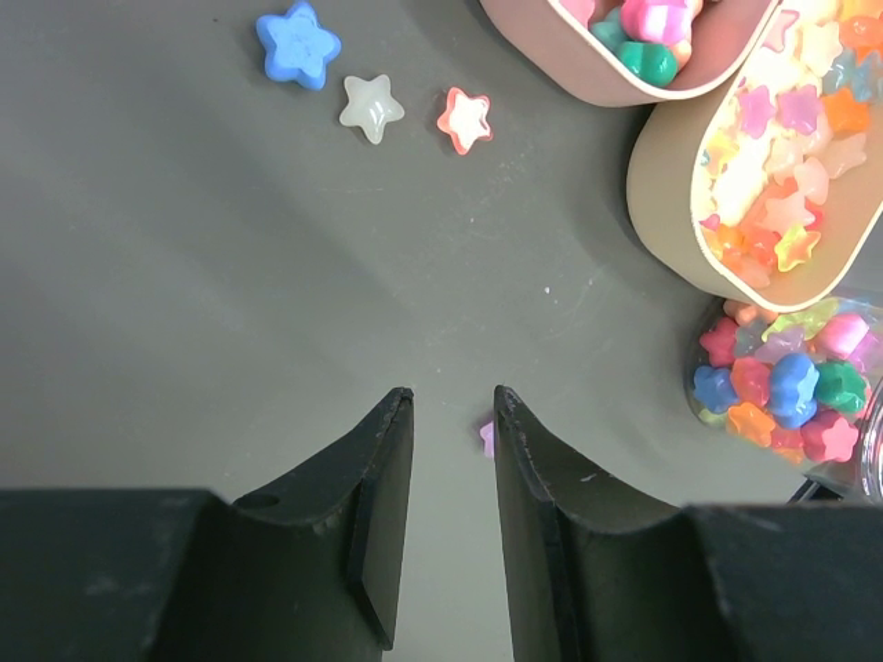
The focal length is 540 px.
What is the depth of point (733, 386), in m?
0.244
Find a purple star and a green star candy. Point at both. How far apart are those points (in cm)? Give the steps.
Purple star: at (802, 109), depth ≈ 23.5 cm
Green star candy: at (842, 385), depth ≈ 22.3 cm
Difference in the image plane ≈ 12.1 cm
Depth difference = 23.5 - 22.3 = 1.2 cm
Distance = √(difference in the image plane² + depth difference²) = √(12.1² + 1.2²) = 12.2 cm
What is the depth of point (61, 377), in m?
0.168
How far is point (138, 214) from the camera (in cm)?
16.4
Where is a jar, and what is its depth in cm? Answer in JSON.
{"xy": [792, 382], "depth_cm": 21.9}
